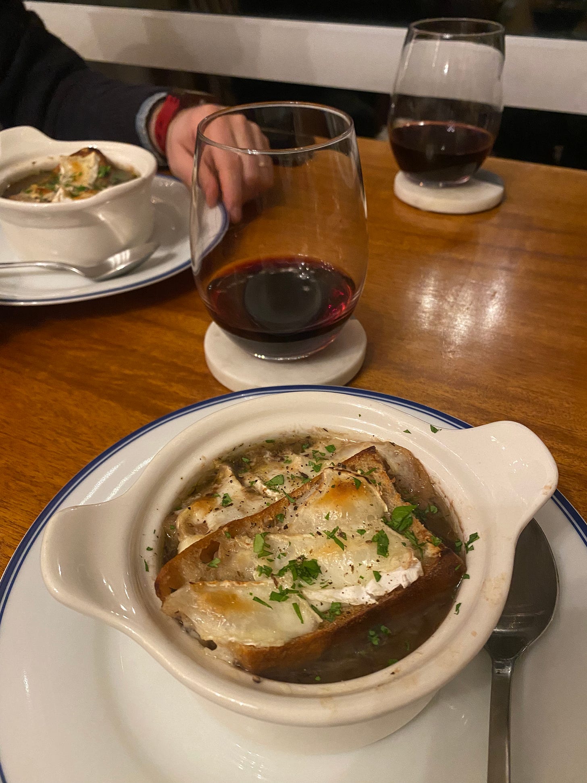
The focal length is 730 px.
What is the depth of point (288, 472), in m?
0.299
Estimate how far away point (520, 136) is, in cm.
87.0
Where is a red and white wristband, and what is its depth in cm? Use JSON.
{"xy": [164, 117], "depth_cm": 60.6}
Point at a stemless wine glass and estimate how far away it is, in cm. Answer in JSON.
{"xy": [279, 226], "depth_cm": 38.9}
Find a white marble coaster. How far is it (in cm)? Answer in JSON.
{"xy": [290, 371], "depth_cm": 39.0}
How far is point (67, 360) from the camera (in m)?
0.422
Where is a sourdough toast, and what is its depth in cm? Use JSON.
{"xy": [279, 521], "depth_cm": 27.4}
